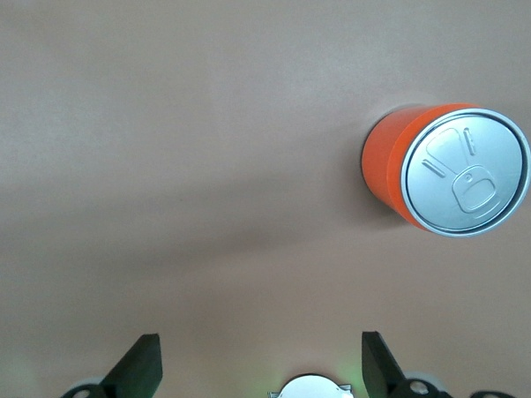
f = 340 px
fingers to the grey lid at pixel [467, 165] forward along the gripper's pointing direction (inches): 11
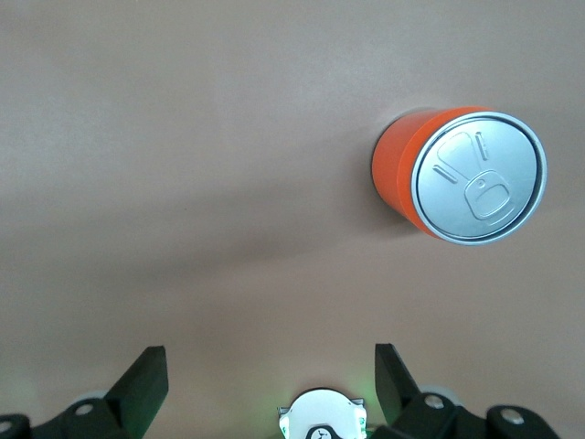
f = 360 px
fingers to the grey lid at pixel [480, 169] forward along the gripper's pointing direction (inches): 11
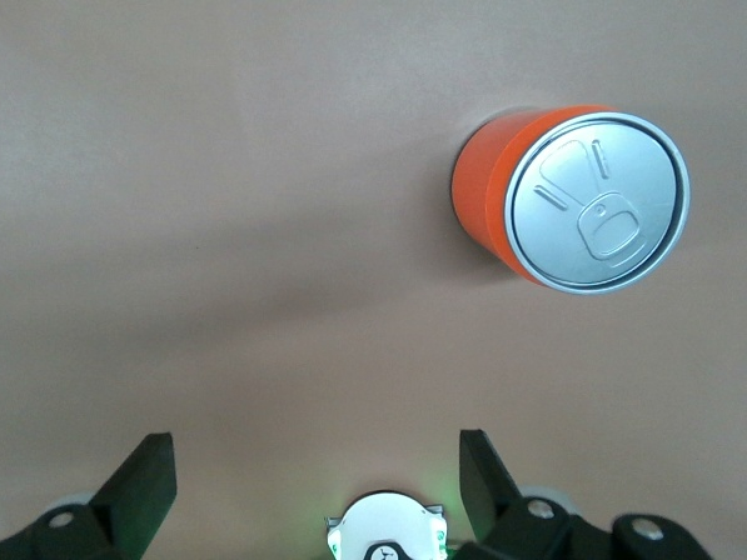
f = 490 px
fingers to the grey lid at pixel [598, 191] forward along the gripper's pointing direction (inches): 11
